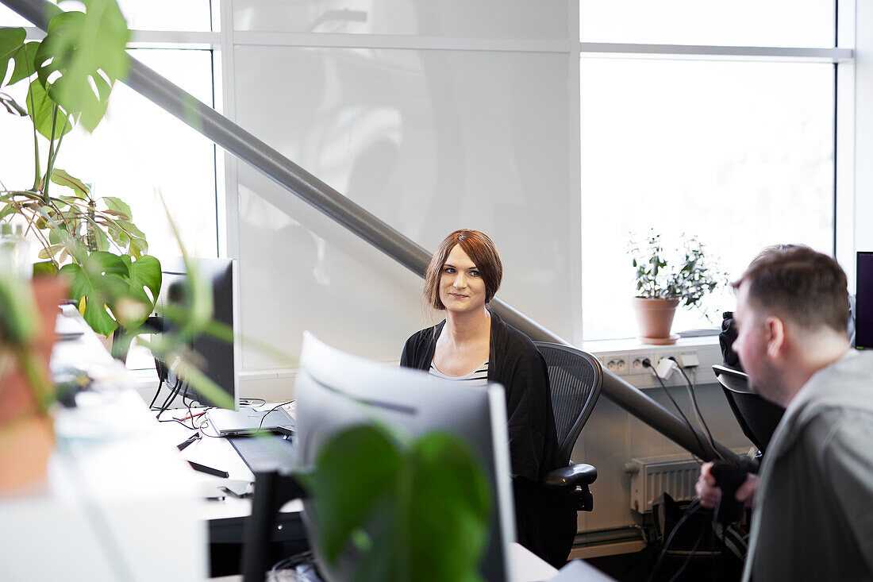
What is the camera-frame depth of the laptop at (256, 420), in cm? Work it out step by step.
Opposite edges: (209, 423), (294, 420)
True size across the line of sight ≈ 26.4 cm
Apparent size = √((294 − 209)² + (423 − 420)²) = 85 px
Focal length ≈ 770 px
Distance = focal length × true size ÷ apparent size = 770 × 26.4 ÷ 85 = 239.2 cm
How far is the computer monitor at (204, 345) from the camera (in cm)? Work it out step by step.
Opposite edges: (200, 259), (202, 404)
True size across the line of sight ≈ 37.7 cm
Apparent size = √((202 − 200)² + (404 − 259)²) = 145 px
Distance = focal length × true size ÷ apparent size = 770 × 37.7 ÷ 145 = 200.2 cm
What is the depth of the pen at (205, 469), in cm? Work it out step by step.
Opposite edges: (187, 463), (228, 476)
True size across the line of sight ≈ 10.7 cm
Apparent size = √((228 − 187)² + (476 − 463)²) = 43 px
Distance = focal length × true size ÷ apparent size = 770 × 10.7 ÷ 43 = 191.6 cm
